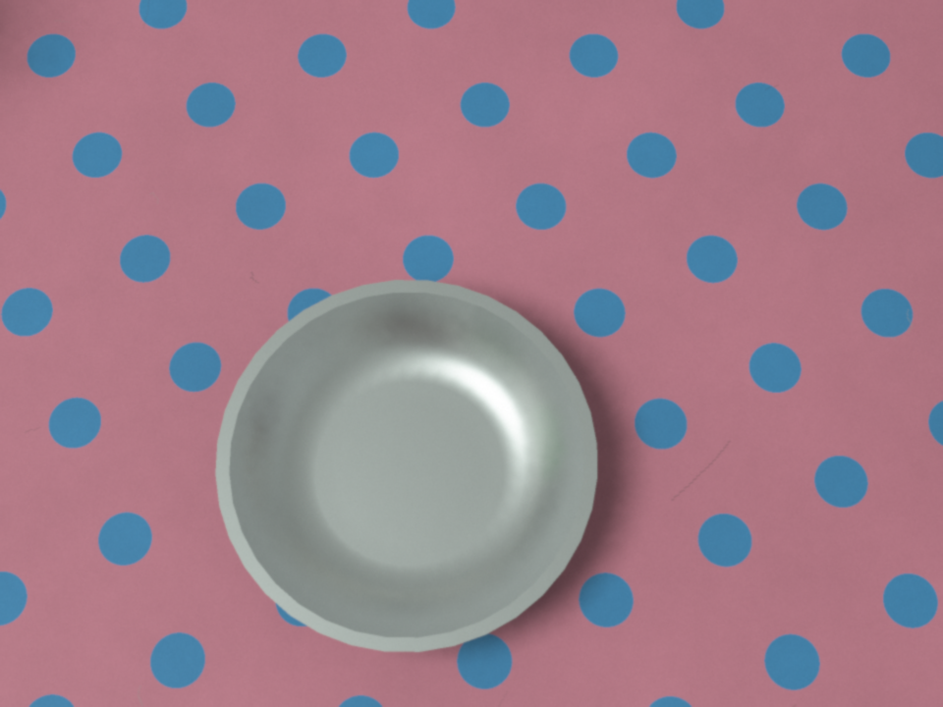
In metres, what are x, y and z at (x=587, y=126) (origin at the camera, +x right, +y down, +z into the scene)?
(0.029, -0.056, 0.382)

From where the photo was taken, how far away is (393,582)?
344 millimetres

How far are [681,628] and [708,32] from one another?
150 mm

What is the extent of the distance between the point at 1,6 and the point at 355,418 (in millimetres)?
144

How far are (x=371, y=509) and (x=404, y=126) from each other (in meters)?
0.097

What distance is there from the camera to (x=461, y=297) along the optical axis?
0.351 meters

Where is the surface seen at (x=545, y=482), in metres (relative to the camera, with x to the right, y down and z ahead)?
(0.017, 0.029, 0.347)

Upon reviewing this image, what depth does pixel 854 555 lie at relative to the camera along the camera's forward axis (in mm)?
350

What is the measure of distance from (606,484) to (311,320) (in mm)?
77

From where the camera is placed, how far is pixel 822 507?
35.3 cm

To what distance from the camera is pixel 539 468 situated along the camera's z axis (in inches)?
13.76

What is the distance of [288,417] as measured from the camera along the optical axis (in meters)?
0.353

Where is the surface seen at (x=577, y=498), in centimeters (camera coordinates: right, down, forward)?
(2.3, 3.2, 33.8)

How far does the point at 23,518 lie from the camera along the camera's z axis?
0.353 meters

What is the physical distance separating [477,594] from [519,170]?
10.6cm

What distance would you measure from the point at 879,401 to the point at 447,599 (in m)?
0.111

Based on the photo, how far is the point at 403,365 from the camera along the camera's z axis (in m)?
0.359

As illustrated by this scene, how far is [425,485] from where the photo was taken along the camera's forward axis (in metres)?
0.351
